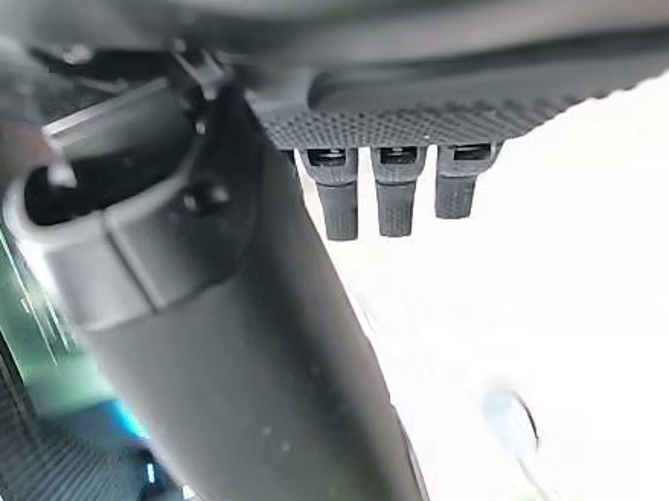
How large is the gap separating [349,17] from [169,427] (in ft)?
0.187

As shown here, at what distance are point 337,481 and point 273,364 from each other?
27mm

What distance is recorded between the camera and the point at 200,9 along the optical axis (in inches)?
1.97

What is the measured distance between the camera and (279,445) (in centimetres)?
6.7

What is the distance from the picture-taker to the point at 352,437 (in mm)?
73

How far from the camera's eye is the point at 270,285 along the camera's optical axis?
2.38 inches

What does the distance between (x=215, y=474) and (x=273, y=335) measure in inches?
0.96

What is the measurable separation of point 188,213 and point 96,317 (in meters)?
0.017

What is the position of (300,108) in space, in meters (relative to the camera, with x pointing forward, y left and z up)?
(0.073, 0.005, 0.022)

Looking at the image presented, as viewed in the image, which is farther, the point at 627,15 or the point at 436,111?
the point at 436,111

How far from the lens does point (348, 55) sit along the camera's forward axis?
56 mm

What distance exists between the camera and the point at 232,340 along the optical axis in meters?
0.060

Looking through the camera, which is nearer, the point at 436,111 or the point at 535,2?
the point at 535,2

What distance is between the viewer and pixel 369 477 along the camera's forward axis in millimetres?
77

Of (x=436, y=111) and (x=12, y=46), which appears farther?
(x=436, y=111)

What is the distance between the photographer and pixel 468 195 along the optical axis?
18.9 cm

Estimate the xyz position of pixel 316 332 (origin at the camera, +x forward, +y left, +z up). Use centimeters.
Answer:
(6.7, 0.3, -1.2)

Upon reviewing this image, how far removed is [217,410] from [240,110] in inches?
1.60

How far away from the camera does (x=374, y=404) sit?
0.253ft

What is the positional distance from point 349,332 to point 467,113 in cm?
4.0

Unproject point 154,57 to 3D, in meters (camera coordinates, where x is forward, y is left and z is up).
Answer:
(0.054, 0.020, 0.022)
